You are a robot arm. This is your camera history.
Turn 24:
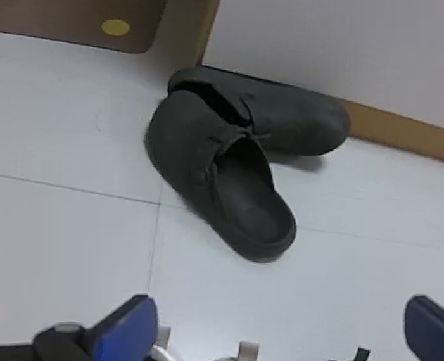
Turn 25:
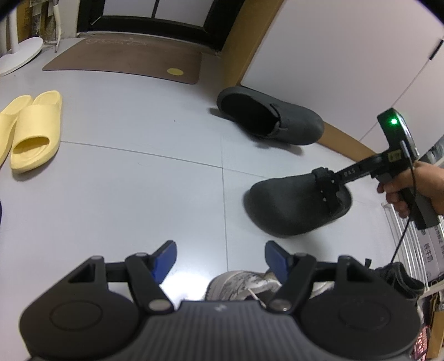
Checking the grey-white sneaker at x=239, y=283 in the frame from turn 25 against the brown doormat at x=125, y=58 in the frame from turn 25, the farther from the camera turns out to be the brown doormat.
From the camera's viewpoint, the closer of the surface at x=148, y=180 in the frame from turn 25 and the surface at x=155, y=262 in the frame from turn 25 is the surface at x=155, y=262 in the frame from turn 25.
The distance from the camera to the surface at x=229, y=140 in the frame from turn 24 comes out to 627 mm.
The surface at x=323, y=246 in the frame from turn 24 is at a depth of 687 mm.
